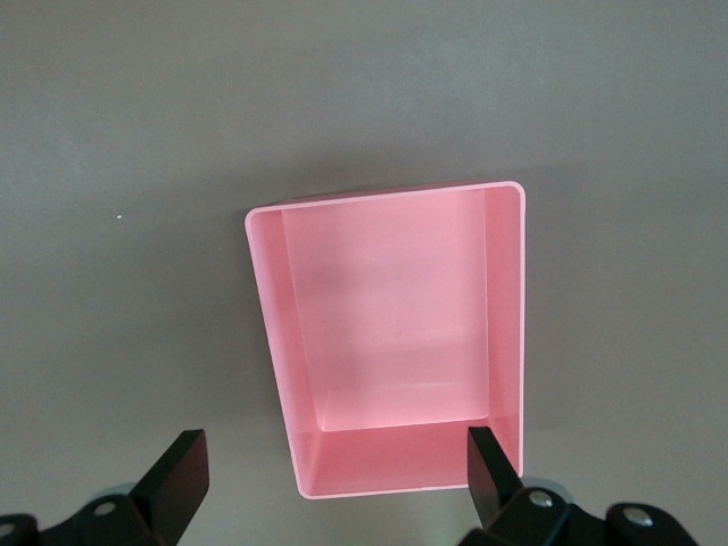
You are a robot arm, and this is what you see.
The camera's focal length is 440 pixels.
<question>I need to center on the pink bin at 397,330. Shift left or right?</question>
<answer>My answer: right.</answer>
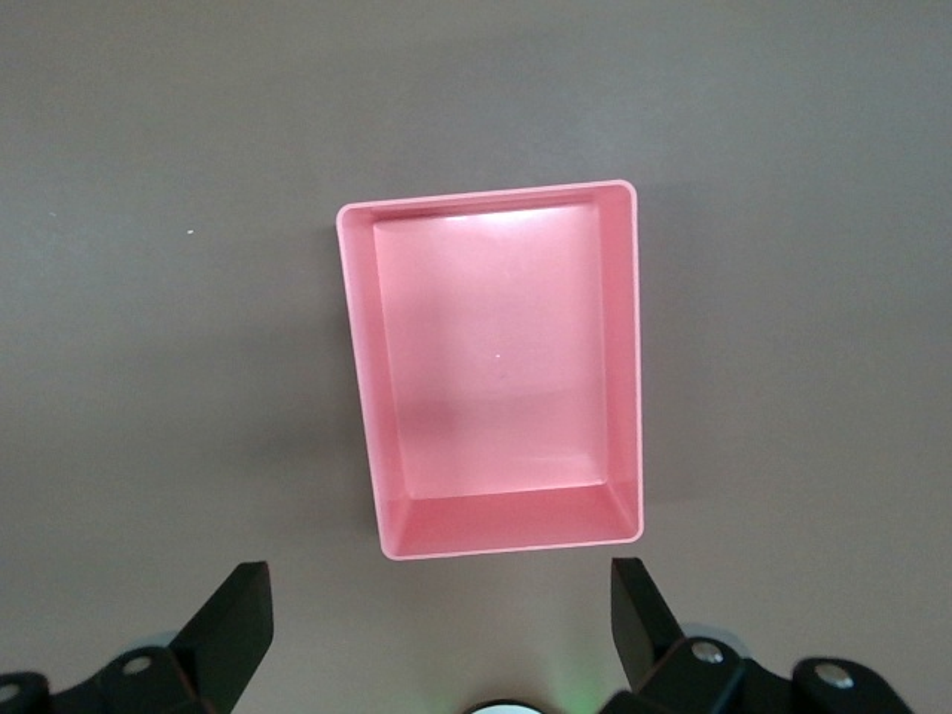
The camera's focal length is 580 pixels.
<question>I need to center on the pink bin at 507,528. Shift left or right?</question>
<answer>My answer: right.</answer>
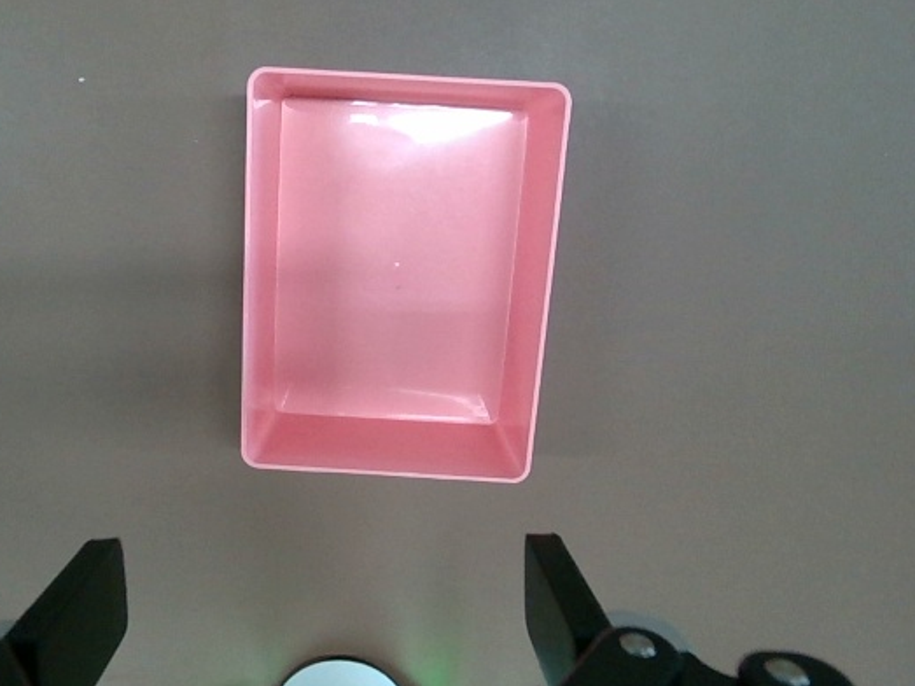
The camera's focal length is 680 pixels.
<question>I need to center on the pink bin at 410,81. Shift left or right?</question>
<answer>My answer: right.</answer>
